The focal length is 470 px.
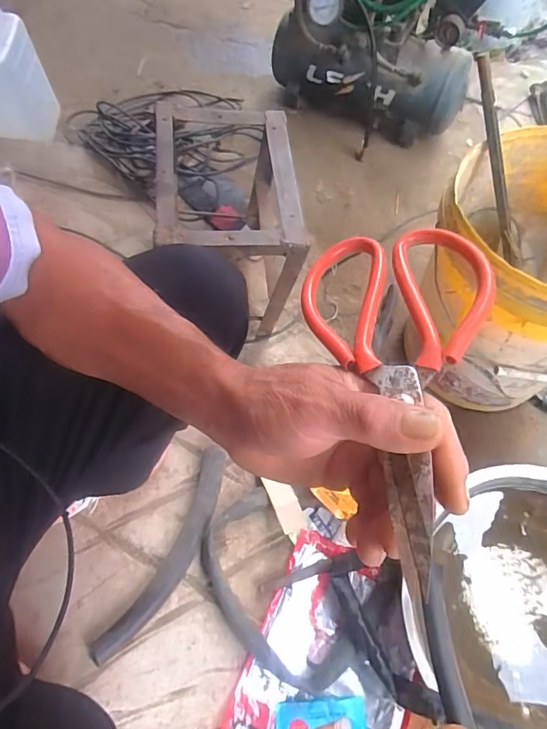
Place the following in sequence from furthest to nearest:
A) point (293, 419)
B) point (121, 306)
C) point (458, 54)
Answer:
point (458, 54) → point (121, 306) → point (293, 419)

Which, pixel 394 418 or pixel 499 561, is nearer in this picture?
pixel 394 418

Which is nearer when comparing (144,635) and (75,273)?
(75,273)

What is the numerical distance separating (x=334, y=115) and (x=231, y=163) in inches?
13.05

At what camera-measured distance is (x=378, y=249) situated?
11.42 inches

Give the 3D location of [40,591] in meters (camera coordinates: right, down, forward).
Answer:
(-0.320, 0.310, 0.644)

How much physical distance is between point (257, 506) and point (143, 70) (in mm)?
1253

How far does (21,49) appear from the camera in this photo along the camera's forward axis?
995 mm

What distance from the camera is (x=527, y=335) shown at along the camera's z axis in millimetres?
620

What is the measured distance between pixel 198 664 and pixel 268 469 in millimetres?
534

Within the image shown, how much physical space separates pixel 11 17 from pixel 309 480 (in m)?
1.258

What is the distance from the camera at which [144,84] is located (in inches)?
50.68

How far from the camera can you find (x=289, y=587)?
28.36 inches

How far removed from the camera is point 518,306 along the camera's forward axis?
0.572 m

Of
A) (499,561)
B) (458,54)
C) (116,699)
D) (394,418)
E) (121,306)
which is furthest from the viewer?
(458,54)

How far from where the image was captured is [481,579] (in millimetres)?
747

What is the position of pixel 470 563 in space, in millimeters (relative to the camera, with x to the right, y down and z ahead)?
(311, 315, 754)

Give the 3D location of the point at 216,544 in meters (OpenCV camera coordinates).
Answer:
(-0.087, 0.276, 0.725)

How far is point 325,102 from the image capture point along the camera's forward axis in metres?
1.168

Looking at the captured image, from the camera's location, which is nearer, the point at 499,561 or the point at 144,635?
the point at 144,635

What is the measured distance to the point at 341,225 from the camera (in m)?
1.095

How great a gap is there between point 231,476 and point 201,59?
1.216 meters

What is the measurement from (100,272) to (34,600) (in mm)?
532
